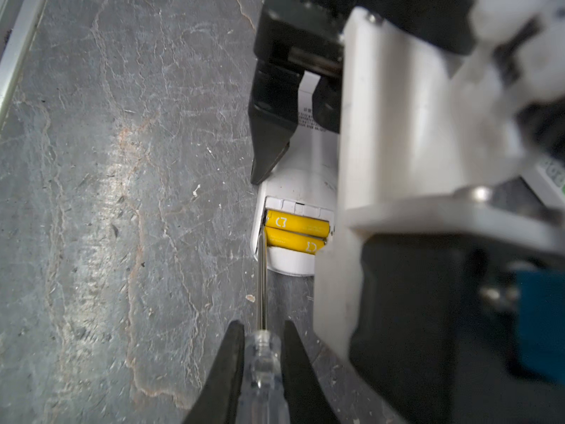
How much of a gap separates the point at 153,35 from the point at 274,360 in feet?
0.685

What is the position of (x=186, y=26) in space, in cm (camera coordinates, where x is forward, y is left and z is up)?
(17.3, 7.4, 13.4)

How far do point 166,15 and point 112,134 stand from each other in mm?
99

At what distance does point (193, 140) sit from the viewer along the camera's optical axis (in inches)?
6.30

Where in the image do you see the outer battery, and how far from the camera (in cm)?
(293,242), 15.5 cm

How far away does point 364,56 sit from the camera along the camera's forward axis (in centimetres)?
6.6

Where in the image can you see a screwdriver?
(262, 280)

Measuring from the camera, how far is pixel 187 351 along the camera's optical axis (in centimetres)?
13.9

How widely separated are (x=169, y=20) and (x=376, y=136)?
193 mm

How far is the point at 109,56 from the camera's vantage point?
0.152 metres

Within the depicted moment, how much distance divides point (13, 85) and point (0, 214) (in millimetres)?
78

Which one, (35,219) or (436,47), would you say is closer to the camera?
(436,47)

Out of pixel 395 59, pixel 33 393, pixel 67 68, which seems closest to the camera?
pixel 395 59

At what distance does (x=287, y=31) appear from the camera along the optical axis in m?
0.070

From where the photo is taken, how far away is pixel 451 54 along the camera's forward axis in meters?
0.074

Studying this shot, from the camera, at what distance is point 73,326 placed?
12.4 centimetres

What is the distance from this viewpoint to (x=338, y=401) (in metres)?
0.162

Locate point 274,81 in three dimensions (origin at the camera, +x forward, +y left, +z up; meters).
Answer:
(0.096, 0.004, 0.050)

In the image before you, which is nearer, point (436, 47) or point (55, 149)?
point (436, 47)
